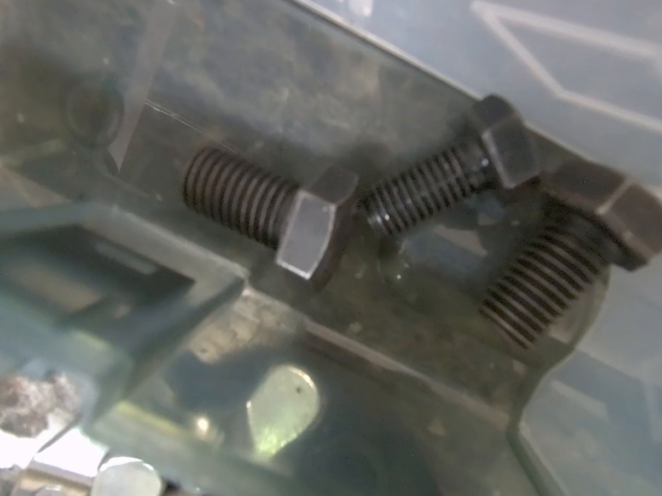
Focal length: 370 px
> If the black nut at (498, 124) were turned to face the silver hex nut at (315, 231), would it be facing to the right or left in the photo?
left
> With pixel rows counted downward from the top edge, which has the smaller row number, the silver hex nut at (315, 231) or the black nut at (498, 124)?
the black nut
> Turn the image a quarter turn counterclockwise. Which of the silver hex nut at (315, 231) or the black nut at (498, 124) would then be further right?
the silver hex nut
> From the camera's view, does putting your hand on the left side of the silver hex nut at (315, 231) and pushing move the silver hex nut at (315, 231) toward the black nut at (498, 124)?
yes
